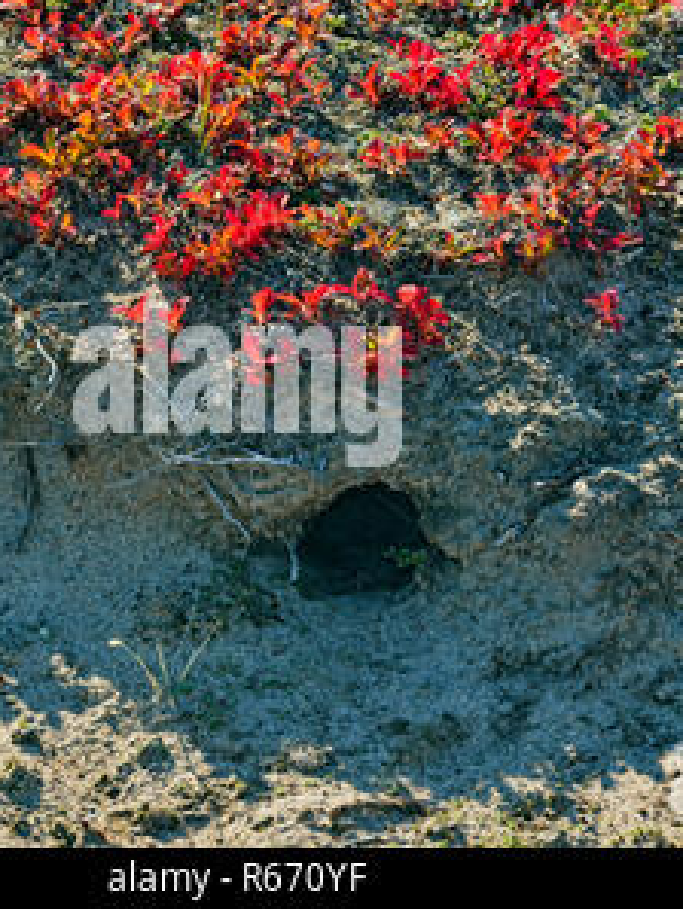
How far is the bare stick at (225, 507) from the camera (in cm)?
591.8
